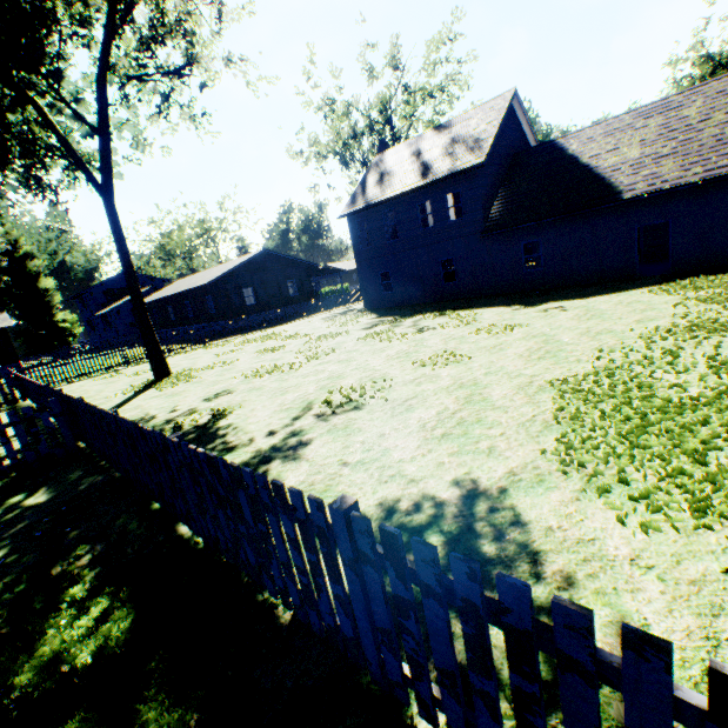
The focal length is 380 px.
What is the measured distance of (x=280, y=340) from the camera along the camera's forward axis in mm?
20663

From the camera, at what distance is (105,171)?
1361 centimetres

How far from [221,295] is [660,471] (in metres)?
33.7

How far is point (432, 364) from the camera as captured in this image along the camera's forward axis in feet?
31.4

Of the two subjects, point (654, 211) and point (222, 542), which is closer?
point (222, 542)

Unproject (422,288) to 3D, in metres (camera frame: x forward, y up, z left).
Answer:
(24.81, 4.94, -3.85)

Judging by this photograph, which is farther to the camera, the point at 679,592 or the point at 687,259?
the point at 687,259

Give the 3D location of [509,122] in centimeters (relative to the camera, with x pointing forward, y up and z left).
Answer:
(2309, 1465, -885)

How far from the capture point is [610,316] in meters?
10.7

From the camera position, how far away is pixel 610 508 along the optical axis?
3.40m

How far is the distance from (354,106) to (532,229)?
1003 inches

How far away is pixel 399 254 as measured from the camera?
2525 cm

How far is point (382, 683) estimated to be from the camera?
2243 mm

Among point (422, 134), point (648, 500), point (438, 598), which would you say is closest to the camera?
point (438, 598)

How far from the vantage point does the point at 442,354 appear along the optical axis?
33.7 ft

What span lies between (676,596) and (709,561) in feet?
1.55

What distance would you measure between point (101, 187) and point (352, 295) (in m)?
24.5

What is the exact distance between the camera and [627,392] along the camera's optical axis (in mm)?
5611

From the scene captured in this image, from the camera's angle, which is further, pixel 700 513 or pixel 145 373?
pixel 145 373

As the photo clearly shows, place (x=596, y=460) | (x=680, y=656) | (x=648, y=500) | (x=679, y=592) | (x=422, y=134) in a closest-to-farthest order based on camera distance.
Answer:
(x=680, y=656) < (x=679, y=592) < (x=648, y=500) < (x=596, y=460) < (x=422, y=134)

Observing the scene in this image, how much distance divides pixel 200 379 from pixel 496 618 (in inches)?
555

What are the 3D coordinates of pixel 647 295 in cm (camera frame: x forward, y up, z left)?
(1261, 227, -943)

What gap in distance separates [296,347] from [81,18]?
42.5 ft
